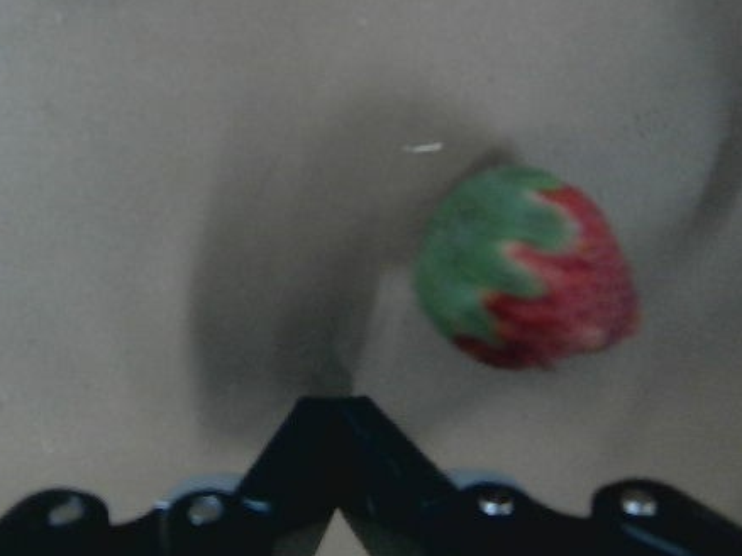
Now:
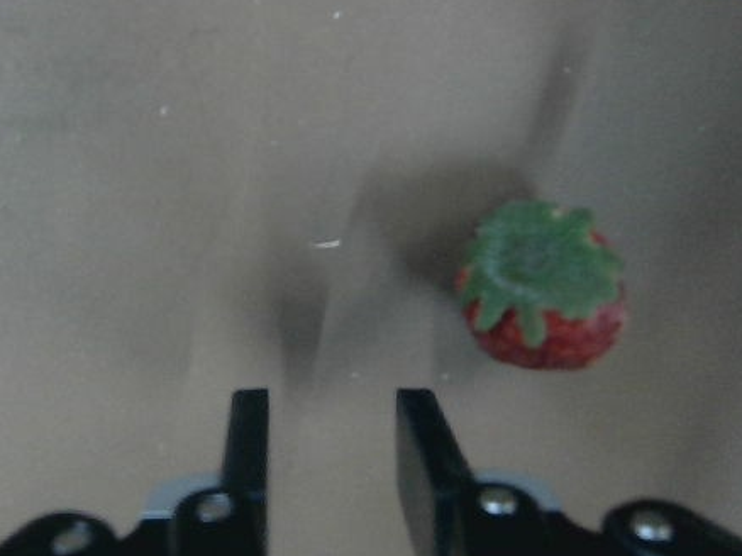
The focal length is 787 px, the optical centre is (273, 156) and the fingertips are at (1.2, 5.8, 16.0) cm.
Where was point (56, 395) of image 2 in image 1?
[113, 326]
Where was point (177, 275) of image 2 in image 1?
[245, 184]
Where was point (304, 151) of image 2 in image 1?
[399, 33]
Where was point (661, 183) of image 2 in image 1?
out of view
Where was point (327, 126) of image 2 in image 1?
[428, 0]
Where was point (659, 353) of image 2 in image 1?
out of view
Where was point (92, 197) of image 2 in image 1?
[147, 90]
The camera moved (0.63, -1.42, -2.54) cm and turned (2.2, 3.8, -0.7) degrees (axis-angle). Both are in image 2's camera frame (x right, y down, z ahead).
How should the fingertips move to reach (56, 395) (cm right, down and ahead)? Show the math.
Same point in image 1: (113, 326)
Lens distortion: small
With the camera's turn undone = (113, 326) rotated by (-2.2, -3.8, 0.7) degrees = (54, 359)
Parallax in y = 359 - 395 = -36 px
Pixels from centre = 359 - 156 = 203 px
Depth = (focal length * move down - pixels from centre * move ahead) / parallax = (787 * (-1.42) - 203 * (-2.54)) / (-36) = (-1117.54 - (-515.62)) / (-36) = -601.92 / (-36) = 16.7 cm
Right of the camera = (x - centre x) * depth / focal length = (56 - 273) * 16.7 / 787 = -4.6 cm
Down from the camera = (y - centre y) * depth / focal length = (395 - 156) * 16.7 / 787 = 5.1 cm
Offset = (right, down, depth) - fingertips = (-4.6, 5.1, 16.7) - (1.2, 5.8, 16.0) = (-5.8, -0.7, 0.7) cm
Between the fingers? no
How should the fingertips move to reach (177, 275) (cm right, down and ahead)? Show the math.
Same point in image 1: (245, 184)
Lens distortion: small
With the camera's turn undone = (245, 184) rotated by (-2.2, -3.8, 0.7) degrees = (192, 214)
Parallax in y = 214 - 275 = -61 px
Pixels from centre = 214 - 156 = 58 px
Depth = (focal length * move down - pixels from centre * move ahead) / parallax = (787 * (-1.42) - 58 * (-2.54)) / (-61) = (-1117.54 - (-147.32)) / (-61) = -970.22 / (-61) = 15.9 cm
Right of the camera = (x - centre x) * depth / focal length = (177 - 273) * 15.9 / 787 = -1.9 cm
Down from the camera = (y - centre y) * depth / focal length = (275 - 156) * 15.9 / 787 = 2.4 cm
Offset = (right, down, depth) - fingertips = (-1.9, 2.4, 15.9) - (1.2, 5.8, 16.0) = (-3.1, -3.4, -0.1) cm
Between the fingers? no
